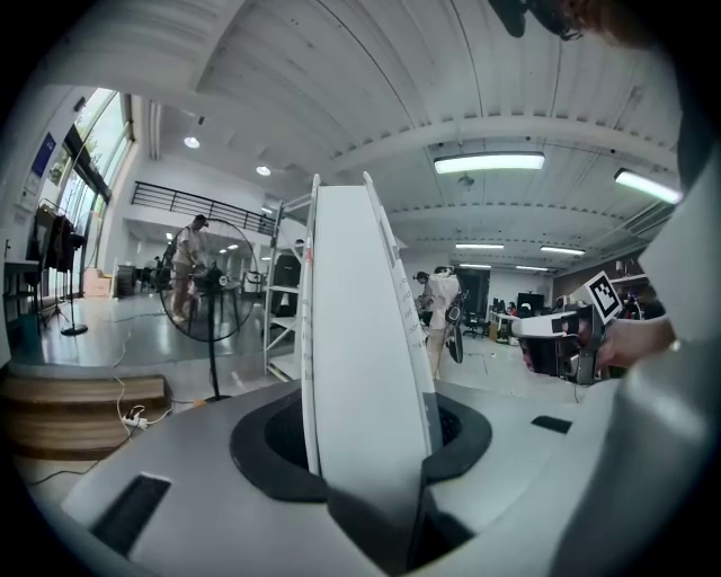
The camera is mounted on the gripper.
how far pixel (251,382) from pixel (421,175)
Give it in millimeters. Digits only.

3568

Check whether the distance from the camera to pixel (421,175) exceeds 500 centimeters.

no

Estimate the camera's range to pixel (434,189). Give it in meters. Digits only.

2.575

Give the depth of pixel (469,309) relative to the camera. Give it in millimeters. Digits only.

5540

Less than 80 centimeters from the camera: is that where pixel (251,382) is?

no

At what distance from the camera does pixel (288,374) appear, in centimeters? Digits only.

153.0

